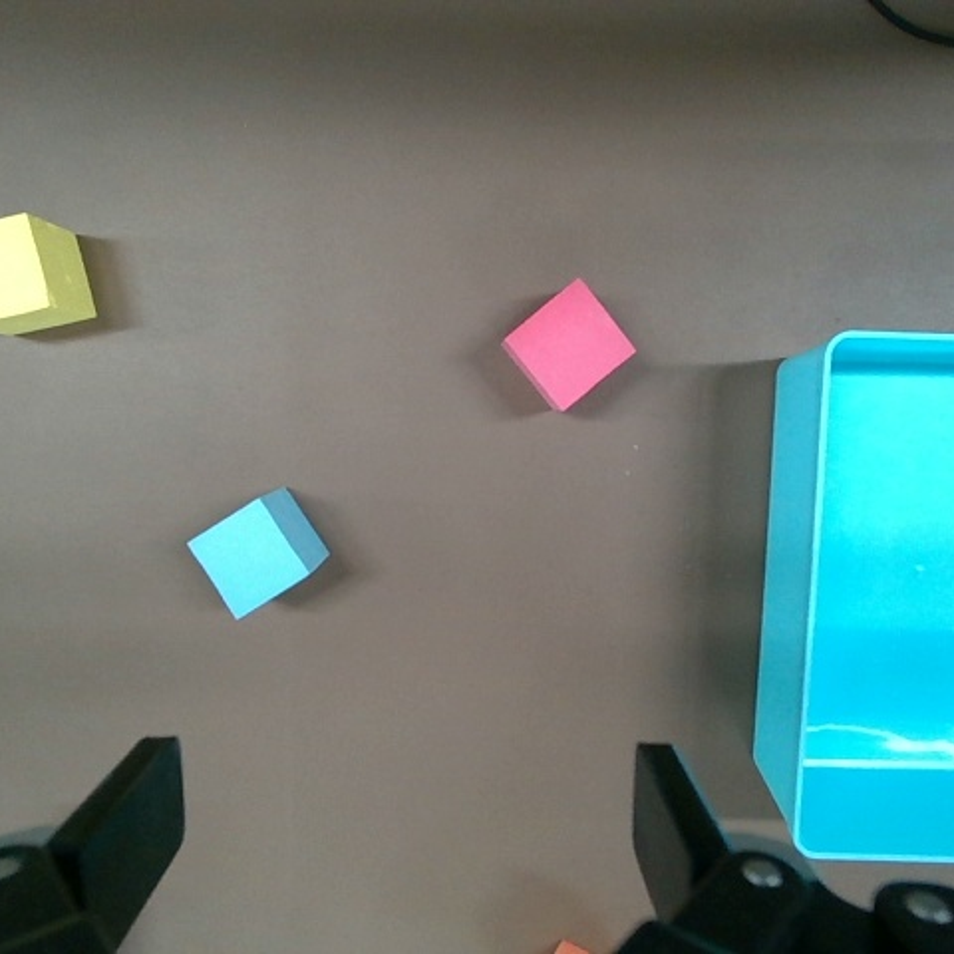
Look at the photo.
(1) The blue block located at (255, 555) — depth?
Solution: approx. 497 mm
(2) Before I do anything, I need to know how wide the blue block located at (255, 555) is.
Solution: approx. 74 mm
